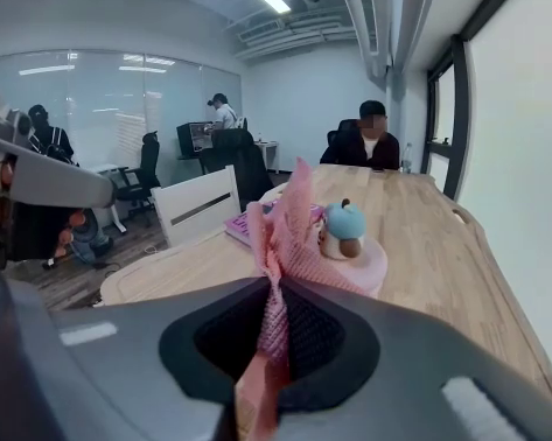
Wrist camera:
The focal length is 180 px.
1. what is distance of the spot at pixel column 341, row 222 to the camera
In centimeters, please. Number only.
10.0
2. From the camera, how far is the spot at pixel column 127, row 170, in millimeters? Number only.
1639
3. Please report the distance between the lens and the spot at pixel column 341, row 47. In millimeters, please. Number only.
2067
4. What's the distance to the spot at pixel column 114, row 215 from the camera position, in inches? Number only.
69.7
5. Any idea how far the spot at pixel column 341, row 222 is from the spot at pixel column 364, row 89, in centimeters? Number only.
341.8
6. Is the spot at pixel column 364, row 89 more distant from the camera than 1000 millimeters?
yes
